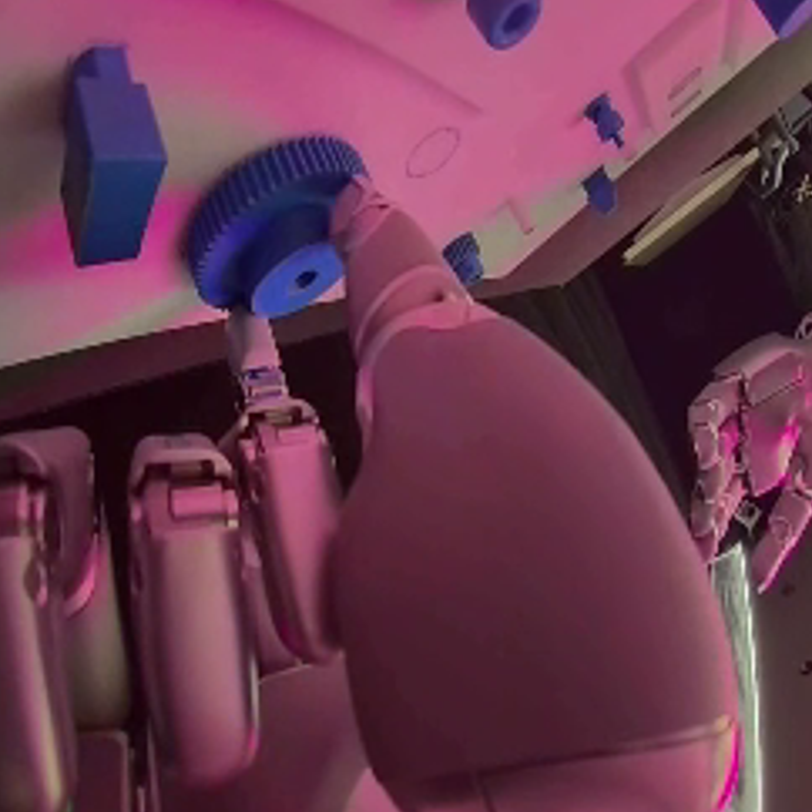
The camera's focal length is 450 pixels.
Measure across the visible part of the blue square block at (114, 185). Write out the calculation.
True size ≈ 3.3 cm
Edges: (114, 48), (114, 263)
Size in pixels = 263 - 48 = 215 px
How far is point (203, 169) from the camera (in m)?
0.106
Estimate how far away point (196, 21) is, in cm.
7.2
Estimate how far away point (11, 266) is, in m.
0.091
